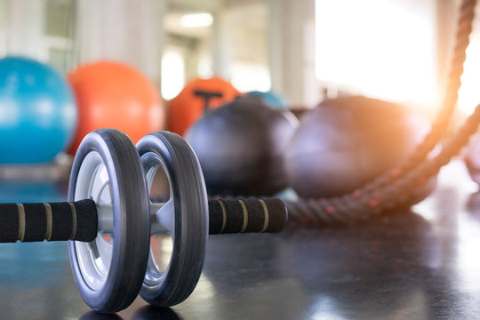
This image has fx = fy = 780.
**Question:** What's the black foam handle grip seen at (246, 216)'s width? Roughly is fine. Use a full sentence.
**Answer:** Side to side, the width of the black foam handle grip seen at (246, 216) is about 3 cm.

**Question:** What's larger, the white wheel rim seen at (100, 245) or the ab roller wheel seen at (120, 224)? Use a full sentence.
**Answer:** Comparing the white wheel rim seen at (100, 245) and the ab roller wheel seen at (120, 224), the one that measures more along its longest axis is the ab roller wheel.

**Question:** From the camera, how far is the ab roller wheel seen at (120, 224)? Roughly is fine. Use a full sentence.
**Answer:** In camera coordinates, the ab roller wheel seen at (120, 224) has a depth of 77 cm.

